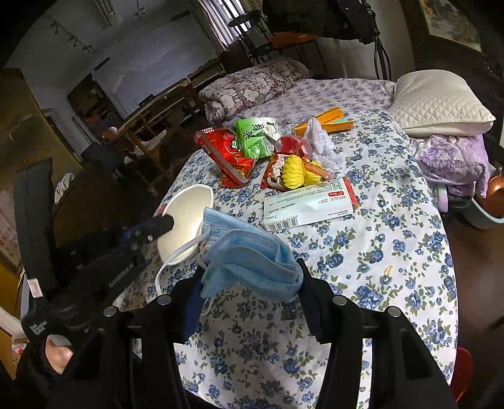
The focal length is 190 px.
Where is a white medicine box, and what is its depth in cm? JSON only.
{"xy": [309, 204], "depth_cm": 20.1}
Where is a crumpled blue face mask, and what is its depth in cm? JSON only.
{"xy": [248, 257], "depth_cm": 10.3}
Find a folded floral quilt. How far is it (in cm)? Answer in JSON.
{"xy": [252, 84], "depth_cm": 108.9}
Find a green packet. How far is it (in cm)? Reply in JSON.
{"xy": [252, 135], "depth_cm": 28.7}
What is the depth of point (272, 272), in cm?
10.0
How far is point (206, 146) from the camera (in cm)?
25.4
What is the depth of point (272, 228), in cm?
22.0
